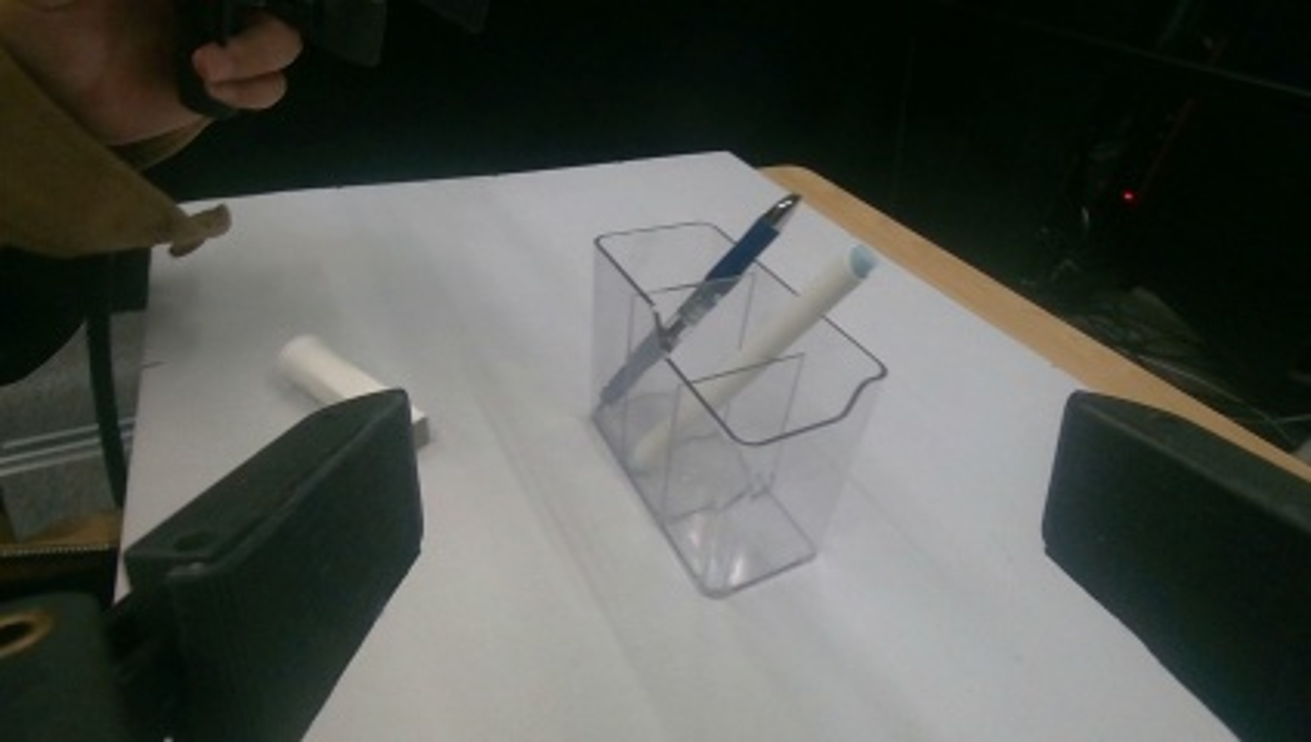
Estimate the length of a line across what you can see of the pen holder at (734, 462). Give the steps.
Physical size ≈ 15.3 cm
Opposite edges: (637, 232), (824, 531)
Size in pixels = sqrt((824 - 637)^2 + (531 - 232)^2) = 353 px
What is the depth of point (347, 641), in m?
0.070
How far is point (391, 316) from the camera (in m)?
0.411
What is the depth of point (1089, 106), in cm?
138.5
